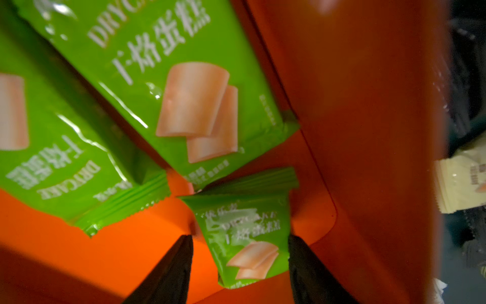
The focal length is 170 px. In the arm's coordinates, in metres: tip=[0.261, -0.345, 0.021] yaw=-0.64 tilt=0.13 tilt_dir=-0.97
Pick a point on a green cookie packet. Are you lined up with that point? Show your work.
Green cookie packet: at (242, 211)
Going straight down, the gripper lands at: (240, 244)
Offset right in the picture ~ 0.001 m
Offset up in the picture ~ 0.027 m
Picture right, in the arm's axes = (cos(yaw), sin(yaw)) = (cos(-0.64), sin(-0.64)) = (0.802, -0.597)
Picture up, in the arm's axes = (-sin(yaw), cos(yaw)) = (0.597, 0.802)
Move = offset right * picture right + offset up * picture up = 0.001 * (0.802, -0.597) + 0.027 * (0.597, 0.802) = (0.017, 0.021) m
Goal = tip + move = (0.261, -0.345) + (0.017, 0.021) = (0.278, -0.324) m
Length of the move = sqrt(0.017**2 + 0.021**2) = 0.027 m
Lined up (within 0.02 m)? 0.027 >= 0.02, so no
